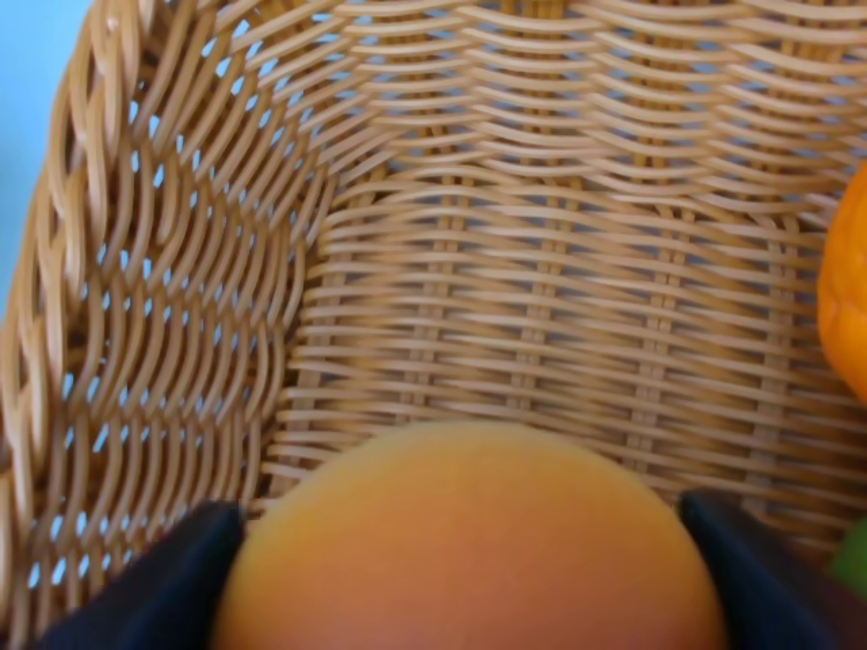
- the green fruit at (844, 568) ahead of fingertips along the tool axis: 43 mm.
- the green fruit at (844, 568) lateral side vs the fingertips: Right.
